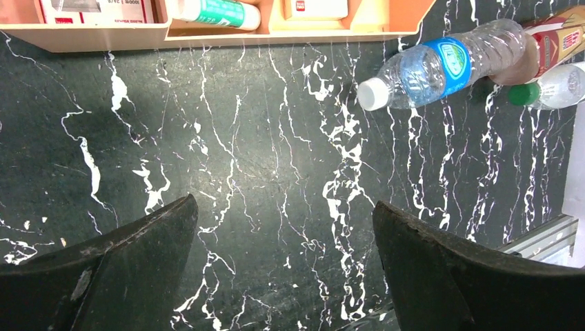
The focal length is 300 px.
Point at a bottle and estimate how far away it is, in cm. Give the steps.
Location: (437, 67)
Opposite edges: (431, 41), (451, 92)
Span in pixels = sqrt((451 - 431)^2 + (92 - 41)^2) = 55 px
True span: about 5.7 cm
Depth = focal length * true span / span in pixels = 300 * 5.7 / 55 = 31.1 cm
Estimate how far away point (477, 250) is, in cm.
8.2
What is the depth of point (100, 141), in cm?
24.3
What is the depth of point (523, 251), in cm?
57.3
